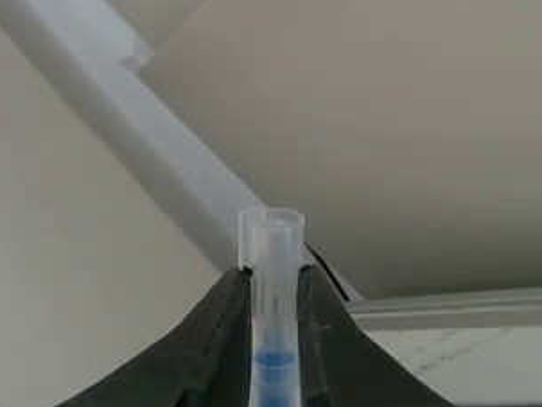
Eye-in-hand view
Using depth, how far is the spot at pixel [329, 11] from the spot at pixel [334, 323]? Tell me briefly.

Just about 32.2 cm.

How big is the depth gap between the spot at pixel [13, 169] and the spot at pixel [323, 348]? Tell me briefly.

Around 41.6 cm deeper.

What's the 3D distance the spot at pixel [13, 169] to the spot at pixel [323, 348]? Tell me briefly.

About 46.0 cm apart.

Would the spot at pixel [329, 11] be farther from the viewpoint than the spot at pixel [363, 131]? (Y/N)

N

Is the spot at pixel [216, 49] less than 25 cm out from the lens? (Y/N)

N

